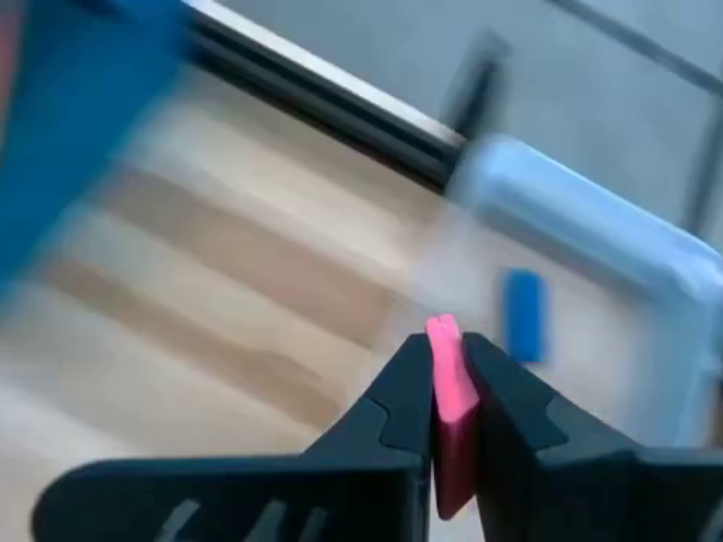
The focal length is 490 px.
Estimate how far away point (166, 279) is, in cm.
23.5
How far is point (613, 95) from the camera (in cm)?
150.3
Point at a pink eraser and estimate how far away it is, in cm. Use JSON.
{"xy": [457, 396], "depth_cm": 8.1}
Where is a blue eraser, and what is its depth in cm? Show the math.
Position in the image: (523, 288)
Edge pixels: (502, 316), (546, 316)
Apparent size = 546 - 502 = 44 px
Physical size ≈ 2.3 cm
Depth = focal length · physical size / apparent size = 490 · 2.3 / 44 = 25.6 cm
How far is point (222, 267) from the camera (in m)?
0.24
